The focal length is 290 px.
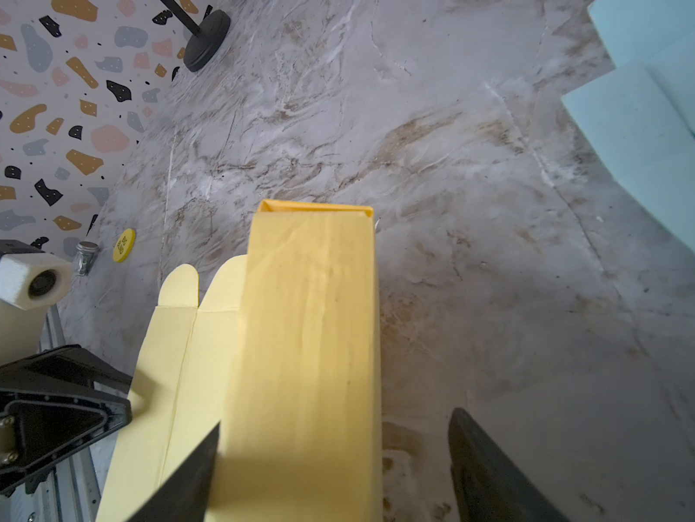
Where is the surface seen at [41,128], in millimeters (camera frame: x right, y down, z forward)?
(-564, -228, 533)

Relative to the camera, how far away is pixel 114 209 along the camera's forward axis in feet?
1.710

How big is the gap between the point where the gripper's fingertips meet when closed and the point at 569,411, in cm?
9.7

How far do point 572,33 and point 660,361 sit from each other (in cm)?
17.3

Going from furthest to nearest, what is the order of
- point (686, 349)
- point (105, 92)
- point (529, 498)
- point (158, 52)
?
1. point (158, 52)
2. point (105, 92)
3. point (686, 349)
4. point (529, 498)

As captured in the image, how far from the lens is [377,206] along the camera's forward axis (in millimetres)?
209

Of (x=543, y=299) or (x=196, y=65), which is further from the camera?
(x=196, y=65)

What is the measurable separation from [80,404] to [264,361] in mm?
199

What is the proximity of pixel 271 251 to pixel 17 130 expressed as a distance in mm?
740

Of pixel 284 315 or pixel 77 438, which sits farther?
pixel 77 438

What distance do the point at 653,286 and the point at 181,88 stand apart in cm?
68.1

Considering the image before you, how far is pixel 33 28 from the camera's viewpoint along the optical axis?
0.492 m

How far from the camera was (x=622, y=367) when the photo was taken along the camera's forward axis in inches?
4.63

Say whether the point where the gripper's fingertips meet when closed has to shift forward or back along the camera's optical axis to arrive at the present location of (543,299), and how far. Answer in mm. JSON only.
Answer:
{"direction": "forward", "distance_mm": 44}

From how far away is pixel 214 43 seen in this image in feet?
1.634

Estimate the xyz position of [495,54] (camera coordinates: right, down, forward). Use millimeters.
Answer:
(100, -130, 197)

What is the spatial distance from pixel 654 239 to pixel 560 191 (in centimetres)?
4.1

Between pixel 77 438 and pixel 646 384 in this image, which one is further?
pixel 77 438

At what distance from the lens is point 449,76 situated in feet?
0.694

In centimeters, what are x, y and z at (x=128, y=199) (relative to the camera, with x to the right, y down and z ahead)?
(-38.0, -9.9, 50.3)

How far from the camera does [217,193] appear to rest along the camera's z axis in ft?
1.111

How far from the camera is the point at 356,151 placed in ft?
0.782

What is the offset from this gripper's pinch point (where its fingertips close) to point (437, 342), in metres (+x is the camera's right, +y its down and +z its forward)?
(0.050, -0.009, 0.063)

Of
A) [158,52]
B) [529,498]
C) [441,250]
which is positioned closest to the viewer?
[529,498]

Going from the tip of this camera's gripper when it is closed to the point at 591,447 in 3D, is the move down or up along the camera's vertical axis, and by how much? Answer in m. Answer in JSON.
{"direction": "down", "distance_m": 0.018}

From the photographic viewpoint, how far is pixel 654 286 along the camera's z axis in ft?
0.394

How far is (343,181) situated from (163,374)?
0.196 m
